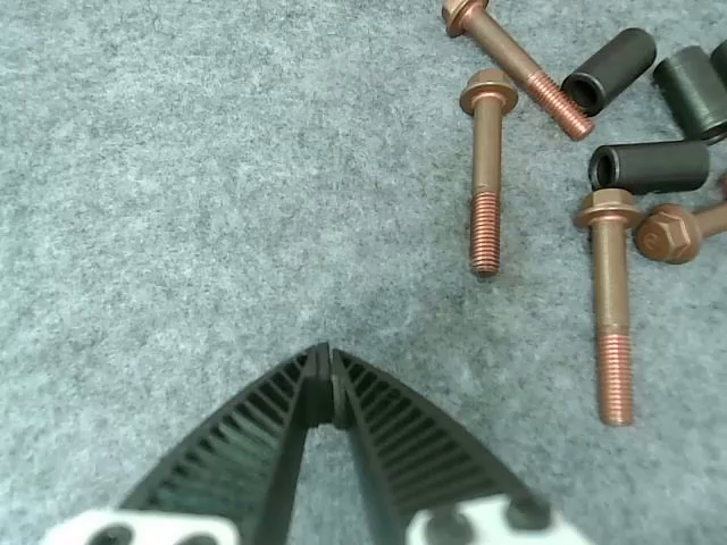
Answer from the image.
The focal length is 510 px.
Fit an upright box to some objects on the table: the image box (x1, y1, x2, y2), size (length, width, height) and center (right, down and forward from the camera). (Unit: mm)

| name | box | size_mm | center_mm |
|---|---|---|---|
| copper flange bolt | [574, 188, 642, 426] | [73, 17, 16] | [80, 10, 163] |
| black metal sleeve | [588, 141, 710, 194] | [36, 16, 17] | [98, -34, 180] |
| copper flange bolt | [460, 69, 518, 278] | [75, 18, 16] | [40, -35, 178] |
| black metal sleeve | [562, 28, 657, 116] | [36, 17, 17] | [93, -74, 194] |

